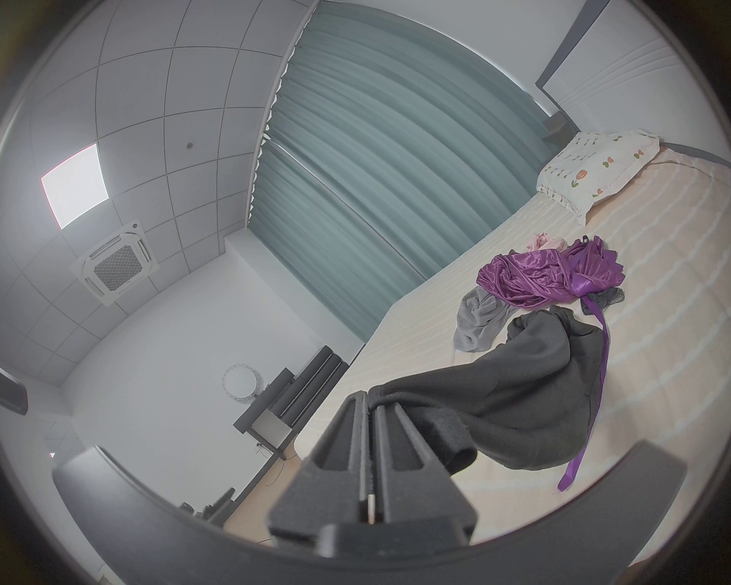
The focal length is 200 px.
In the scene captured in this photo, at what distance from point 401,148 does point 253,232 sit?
9.121ft

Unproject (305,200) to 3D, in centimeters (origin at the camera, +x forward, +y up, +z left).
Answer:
(214.0, 108.3, 70.2)

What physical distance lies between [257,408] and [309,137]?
10.224 feet

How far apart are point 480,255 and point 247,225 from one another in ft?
11.413

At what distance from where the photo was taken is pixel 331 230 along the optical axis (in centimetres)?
220.0

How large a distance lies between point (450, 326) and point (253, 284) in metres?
3.126

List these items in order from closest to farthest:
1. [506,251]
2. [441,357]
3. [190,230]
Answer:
[441,357] < [506,251] < [190,230]

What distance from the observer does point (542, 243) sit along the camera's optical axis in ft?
1.398

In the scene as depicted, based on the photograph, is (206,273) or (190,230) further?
(206,273)

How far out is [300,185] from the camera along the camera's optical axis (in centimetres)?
203.9

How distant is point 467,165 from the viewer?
120.5 cm

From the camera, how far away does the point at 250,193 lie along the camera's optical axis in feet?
8.228

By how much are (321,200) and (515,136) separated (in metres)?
1.869

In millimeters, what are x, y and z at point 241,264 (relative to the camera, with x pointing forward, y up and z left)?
(2862, 457, 1988)

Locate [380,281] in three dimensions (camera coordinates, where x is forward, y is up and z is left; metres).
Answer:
(2.276, 0.133, -0.177)

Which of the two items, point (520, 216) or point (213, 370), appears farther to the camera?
point (213, 370)

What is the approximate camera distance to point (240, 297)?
2.832 m

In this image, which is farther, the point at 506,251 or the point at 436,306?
the point at 436,306

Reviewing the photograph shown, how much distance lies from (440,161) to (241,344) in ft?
10.550

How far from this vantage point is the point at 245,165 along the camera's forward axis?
2.039m

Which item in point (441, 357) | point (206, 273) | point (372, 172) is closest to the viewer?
point (441, 357)

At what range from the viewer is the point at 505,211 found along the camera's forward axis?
4.086ft

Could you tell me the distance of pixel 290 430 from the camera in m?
2.294
